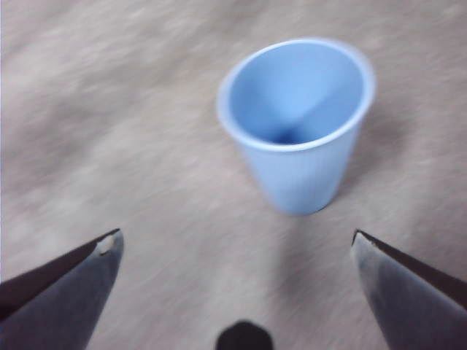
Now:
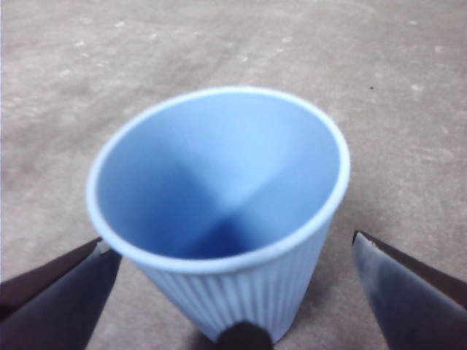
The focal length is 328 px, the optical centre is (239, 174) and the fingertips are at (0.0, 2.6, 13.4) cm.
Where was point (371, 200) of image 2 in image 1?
[395, 115]
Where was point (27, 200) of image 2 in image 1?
[138, 124]
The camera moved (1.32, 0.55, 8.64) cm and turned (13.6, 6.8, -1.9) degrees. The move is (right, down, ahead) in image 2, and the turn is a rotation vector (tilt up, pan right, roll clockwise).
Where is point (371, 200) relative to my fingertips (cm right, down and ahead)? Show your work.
In image 1: (395, 115)
Lens distortion: small
Without the rotation = (395, 115) rotated by (-13.6, -6.8, 1.9) degrees = (348, 199)
Shift in x = 348 - 371 = -23 px
Pixels from centre = 348 - 239 = 109 px
Depth = (focal length * move right - pixels from centre * move ahead) / shift = (328 * 1.32 - 109 * 8.64) / (-23) = (432.96 - 941.76) / (-23) = -508.8 / (-23) = 22.1 cm
Right of the camera = (x - centre x) * depth / focal length = (371 - 239) * 22.1 / 328 = 8.9 cm
Down from the camera = (y - centre y) * depth / focal length = (200 - 174) * 22.1 / 328 = 1.8 cm
From the fingertips = (right, down, depth) - fingertips = (8.9, 1.8, 22.1) - (0.0, 2.6, 13.4) = (8.9, -0.8, 8.7) cm
Between the fingers? no
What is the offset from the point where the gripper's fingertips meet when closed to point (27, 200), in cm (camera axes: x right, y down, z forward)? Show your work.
In image 1: (138, 124)
Lens distortion: small
Without the rotation = (138, 124) rotated by (-13.6, -6.8, 1.9) degrees = (95, 198)
Shift in x = 95 - 27 = 68 px
Pixels from centre = 95 - 239 = -144 px
Depth = (focal length * move right - pixels from centre * move ahead) / shift = (328 * 1.32 - (-144) * 8.64) / 68 = (432.96 - (-1244.16)) / 68 = 1677.12 / 68 = 24.7 cm
Right of the camera = (x - centre x) * depth / focal length = (27 - 239) * 24.7 / 328 = -16.0 cm
Down from the camera = (y - centre y) * depth / focal length = (200 - 174) * 24.7 / 328 = 2.0 cm
From the fingertips = (right, down, depth) - fingertips = (-16.0, 2.0, 24.7) - (0.0, 2.6, 13.4) = (-16.0, -0.6, 11.3) cm
Between the fingers? no
